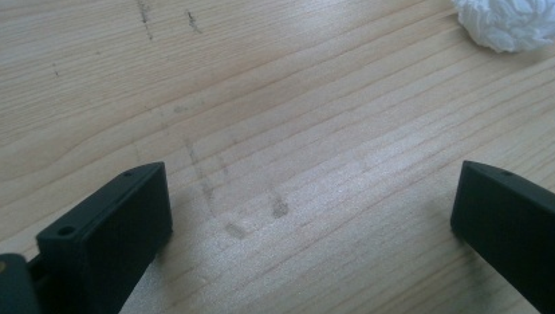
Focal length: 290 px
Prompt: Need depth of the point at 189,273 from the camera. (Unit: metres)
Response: 0.095 m, roughly.

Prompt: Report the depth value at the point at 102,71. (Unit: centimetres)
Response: I'd estimate 13.0 cm.

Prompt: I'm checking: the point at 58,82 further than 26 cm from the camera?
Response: no

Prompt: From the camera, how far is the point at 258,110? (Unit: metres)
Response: 0.120 m or so.

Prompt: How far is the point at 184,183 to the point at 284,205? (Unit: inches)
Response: approx 1.5 in

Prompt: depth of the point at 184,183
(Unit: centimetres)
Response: Looks like 10.8 cm.

